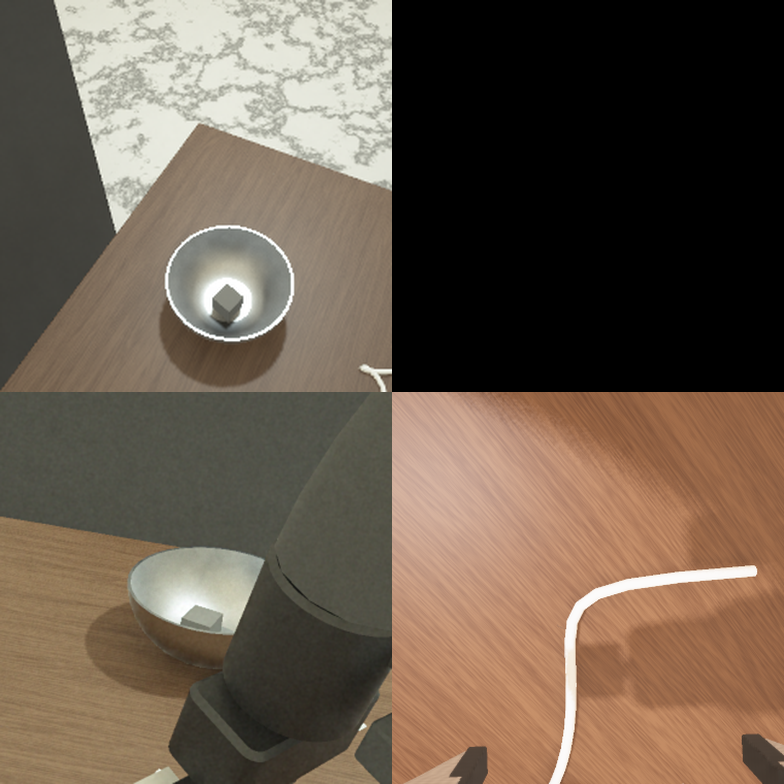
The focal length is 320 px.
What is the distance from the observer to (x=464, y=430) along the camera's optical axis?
167 millimetres

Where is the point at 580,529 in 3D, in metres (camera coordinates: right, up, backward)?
(-0.004, 0.034, -0.184)

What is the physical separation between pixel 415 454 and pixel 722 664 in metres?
0.223

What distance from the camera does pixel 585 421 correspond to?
0.554 feet

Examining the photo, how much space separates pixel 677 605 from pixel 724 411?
113mm

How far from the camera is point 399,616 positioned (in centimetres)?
19.2

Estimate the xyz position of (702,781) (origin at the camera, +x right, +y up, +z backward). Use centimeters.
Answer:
(8.1, -13.7, -23.3)

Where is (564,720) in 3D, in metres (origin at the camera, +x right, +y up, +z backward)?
(-0.016, -0.088, -0.215)

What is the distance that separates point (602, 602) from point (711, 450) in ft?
0.354

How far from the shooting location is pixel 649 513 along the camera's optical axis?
18.3 cm

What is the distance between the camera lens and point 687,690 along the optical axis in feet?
0.701

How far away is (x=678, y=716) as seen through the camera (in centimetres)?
21.8

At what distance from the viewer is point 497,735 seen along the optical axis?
21.5cm

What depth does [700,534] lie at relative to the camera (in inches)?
7.38

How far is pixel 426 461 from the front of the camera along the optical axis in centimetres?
17.0
